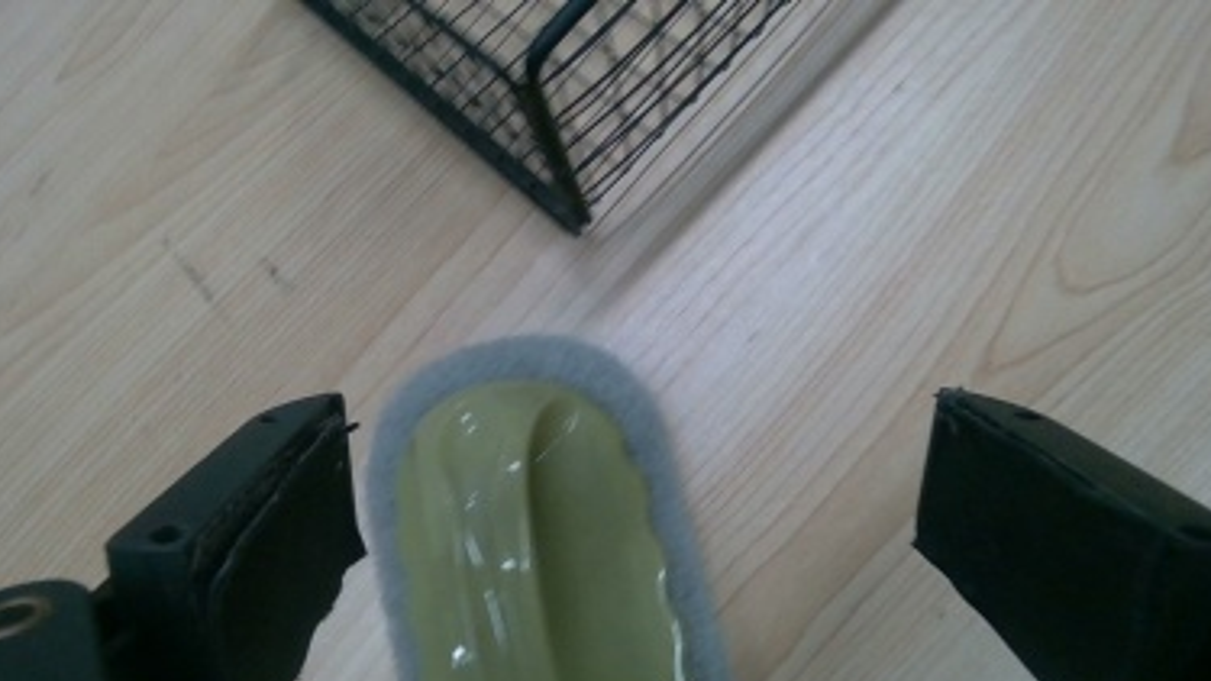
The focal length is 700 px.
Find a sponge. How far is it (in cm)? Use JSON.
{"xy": [560, 650], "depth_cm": 14.8}
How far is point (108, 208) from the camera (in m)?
0.235
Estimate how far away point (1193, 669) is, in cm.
6.5
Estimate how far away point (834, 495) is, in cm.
17.7
